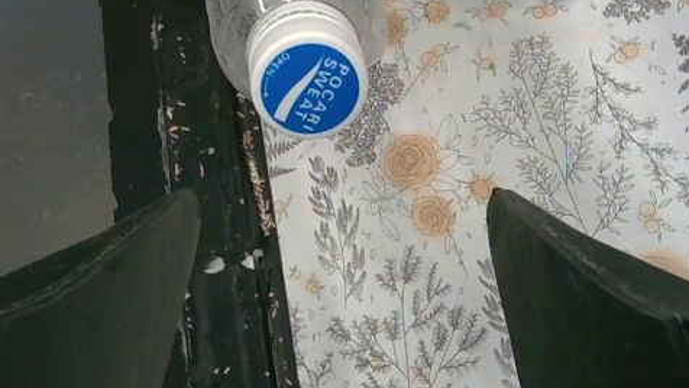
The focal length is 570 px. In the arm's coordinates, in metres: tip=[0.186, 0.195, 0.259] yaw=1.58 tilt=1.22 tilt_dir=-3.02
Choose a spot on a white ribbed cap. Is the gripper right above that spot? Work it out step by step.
White ribbed cap: pixel (307, 65)
Where the gripper would land: (458, 276)
Gap right in the picture ≈ -0.001 m
Gap up in the picture ≈ 0.028 m
Picture right, in the arm's axes = (cos(yaw), sin(yaw)) = (cos(1.58), sin(1.58)) = (-0.009, 1.000)
Picture up, in the arm's axes = (-sin(yaw), cos(yaw)) = (-1.000, -0.009)
Move = gap right × picture right + gap up × picture up = -0.001 × (-0.009, 1.000) + 0.028 × (-1.000, -0.009) = (-0.028, -0.001) m
Goal = tip + move = (0.186, 0.195) + (-0.028, -0.001) = (0.158, 0.194) m
Length of the move = √((-0.028)² + (-0.001)²) = 0.028 m
Lined up (within 0.02 m)? 0.028 ≥ 0.02, so no
